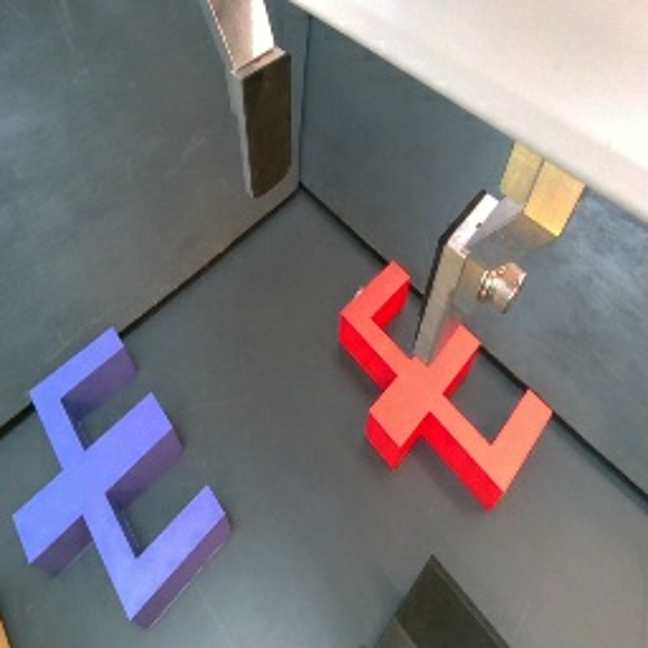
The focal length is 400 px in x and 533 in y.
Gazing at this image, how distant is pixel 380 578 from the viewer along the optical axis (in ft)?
0.87

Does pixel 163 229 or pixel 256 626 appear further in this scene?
pixel 163 229

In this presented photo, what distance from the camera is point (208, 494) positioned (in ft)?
0.85

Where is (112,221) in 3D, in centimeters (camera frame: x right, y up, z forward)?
(-17.4, 6.7, 33.6)

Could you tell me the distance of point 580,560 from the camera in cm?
27.0

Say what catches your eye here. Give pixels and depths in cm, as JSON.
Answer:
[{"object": "dark tabletop", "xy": [229, 355], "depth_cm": 34.3}]

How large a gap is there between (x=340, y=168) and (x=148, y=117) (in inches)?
7.35

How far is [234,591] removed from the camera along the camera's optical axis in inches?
10.22

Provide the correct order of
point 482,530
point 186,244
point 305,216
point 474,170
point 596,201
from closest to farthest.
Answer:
point 482,530 → point 596,201 → point 474,170 → point 186,244 → point 305,216

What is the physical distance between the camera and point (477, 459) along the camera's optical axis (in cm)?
27.1

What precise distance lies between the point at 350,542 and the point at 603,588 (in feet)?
0.56

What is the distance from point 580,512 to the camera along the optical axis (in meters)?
0.28

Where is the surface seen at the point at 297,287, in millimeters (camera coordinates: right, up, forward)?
(-18, 28, 379)

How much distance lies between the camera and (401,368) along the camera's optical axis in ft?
1.00

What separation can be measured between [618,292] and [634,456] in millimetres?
91

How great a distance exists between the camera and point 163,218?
1.177ft

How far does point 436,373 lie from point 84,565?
0.27m

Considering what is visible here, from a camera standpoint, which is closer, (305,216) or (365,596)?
(365,596)
